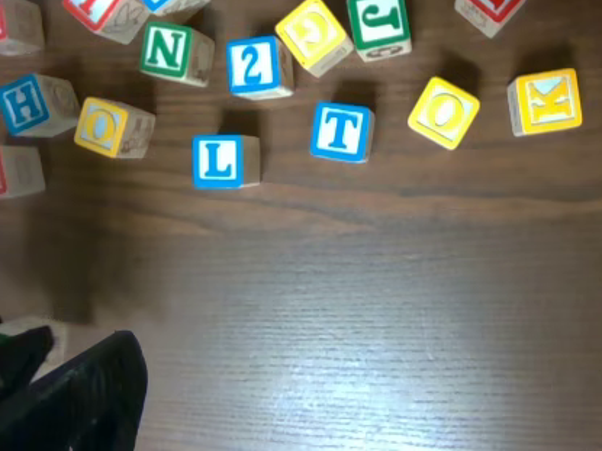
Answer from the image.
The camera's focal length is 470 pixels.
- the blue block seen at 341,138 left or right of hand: Left
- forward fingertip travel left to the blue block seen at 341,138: 17.6cm
